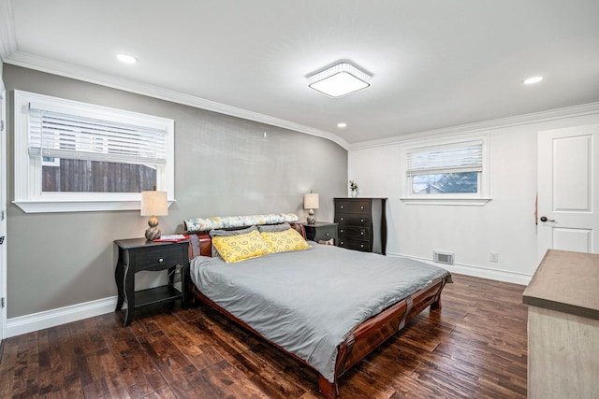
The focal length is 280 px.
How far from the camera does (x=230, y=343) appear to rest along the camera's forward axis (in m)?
2.28

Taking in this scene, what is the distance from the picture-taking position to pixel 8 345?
2.23m

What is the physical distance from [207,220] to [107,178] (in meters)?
1.13

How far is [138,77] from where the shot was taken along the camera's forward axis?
110 inches

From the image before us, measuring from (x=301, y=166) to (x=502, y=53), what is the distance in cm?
308

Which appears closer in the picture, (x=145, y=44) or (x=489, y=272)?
(x=145, y=44)

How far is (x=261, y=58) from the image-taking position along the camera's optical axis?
2.40 m

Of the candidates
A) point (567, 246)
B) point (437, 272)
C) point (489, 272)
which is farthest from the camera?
point (489, 272)

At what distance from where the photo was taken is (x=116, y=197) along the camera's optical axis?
289 cm

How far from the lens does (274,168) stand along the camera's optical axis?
4375 millimetres

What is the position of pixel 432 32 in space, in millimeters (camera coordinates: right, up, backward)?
(962, 1208, -1984)

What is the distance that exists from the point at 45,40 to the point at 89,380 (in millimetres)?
2544

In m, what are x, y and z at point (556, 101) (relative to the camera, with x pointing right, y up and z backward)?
(3.08, 1.18, -3.30)

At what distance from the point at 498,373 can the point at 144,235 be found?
3.40 meters

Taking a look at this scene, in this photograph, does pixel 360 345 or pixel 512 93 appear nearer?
pixel 360 345

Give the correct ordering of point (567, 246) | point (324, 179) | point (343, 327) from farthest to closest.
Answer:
point (324, 179)
point (567, 246)
point (343, 327)

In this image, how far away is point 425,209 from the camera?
4.79m

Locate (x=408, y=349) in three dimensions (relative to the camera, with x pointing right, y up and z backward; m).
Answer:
(0.88, -1.21, -2.22)

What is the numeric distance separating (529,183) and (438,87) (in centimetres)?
215

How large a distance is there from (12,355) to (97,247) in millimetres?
1000

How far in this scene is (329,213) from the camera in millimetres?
5391

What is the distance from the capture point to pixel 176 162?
329 centimetres
